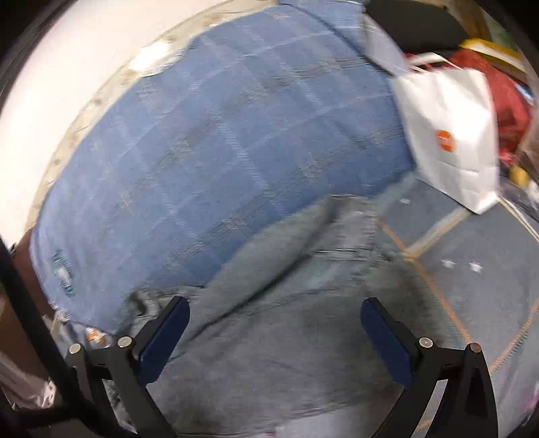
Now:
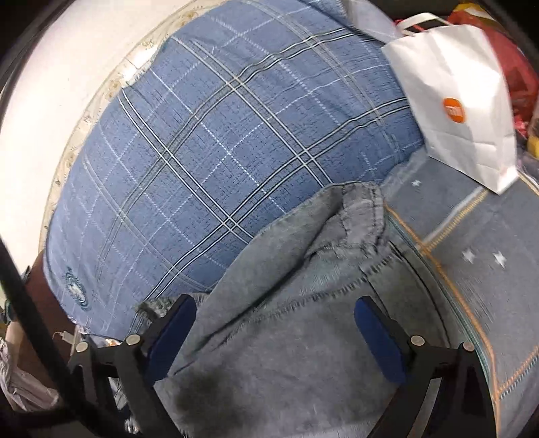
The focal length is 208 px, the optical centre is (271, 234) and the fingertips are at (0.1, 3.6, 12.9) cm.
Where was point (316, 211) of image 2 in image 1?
[314, 218]
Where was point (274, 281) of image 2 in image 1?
[271, 278]
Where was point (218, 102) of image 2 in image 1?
[238, 107]
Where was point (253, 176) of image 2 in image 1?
[261, 179]
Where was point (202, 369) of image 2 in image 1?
[197, 359]
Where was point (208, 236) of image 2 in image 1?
[212, 231]
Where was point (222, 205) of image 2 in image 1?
[228, 202]
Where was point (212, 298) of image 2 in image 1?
[209, 291]
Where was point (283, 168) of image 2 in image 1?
[291, 176]
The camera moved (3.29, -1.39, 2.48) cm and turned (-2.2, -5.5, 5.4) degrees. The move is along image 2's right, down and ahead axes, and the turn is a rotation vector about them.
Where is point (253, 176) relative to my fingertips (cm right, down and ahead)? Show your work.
In image 1: (261, 179)
Lens distortion: small
Without the rotation = (261, 179) rotated by (2.2, 5.5, -5.4) degrees = (275, 171)
Shift in x = 275 - 253 = 22 px
Pixels from centre = 275 - 271 = 4 px
Depth = (focal length × move right - pixels from centre × move ahead) / shift = (208 × 3.29 - 4 × 2.48) / 22 = (684.32 - 9.92) / 22 = 674.4 / 22 = 30.7 cm
Right of the camera ≈ -2.7 cm
Down from the camera ≈ -8.8 cm
From the fingertips = (right, down, depth) - fingertips = (-2.7, -8.8, 30.7) - (0.1, 3.6, 12.9) = (-2.8, -12.4, 17.8) cm
Would closing now pinch that exact spot? no
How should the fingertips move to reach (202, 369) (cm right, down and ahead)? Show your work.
In image 1: (197, 359)
Lens distortion: too large to triangulate
Depth by eye ≈ 25.8 cm
Right of the camera ≈ -10.5 cm
Down from the camera ≈ 20.9 cm
From the fingertips = (right, down, depth) - fingertips = (-10.5, 20.9, 25.8) - (0.1, 3.6, 12.9) = (-10.6, 17.3, 12.9) cm
Would closing now pinch that exact spot? no
